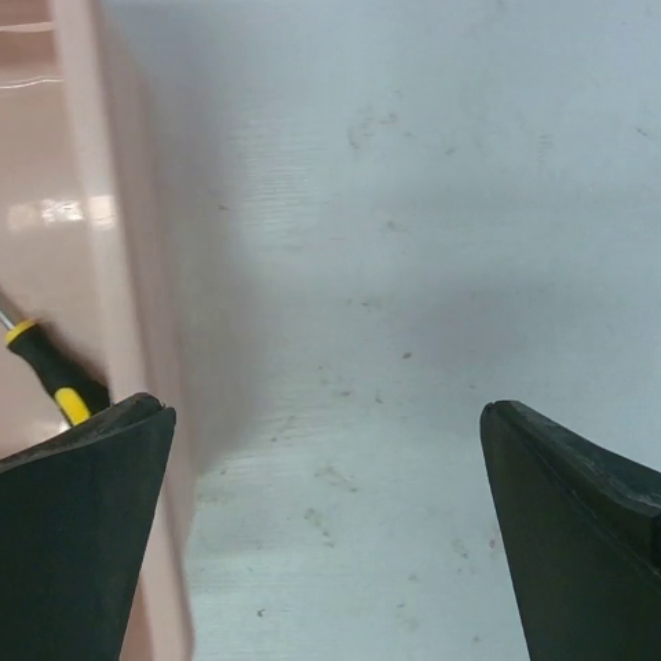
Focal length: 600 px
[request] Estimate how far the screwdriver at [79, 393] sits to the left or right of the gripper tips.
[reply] 13.4 centimetres to the left
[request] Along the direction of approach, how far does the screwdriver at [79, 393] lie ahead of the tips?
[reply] 9.7 centimetres
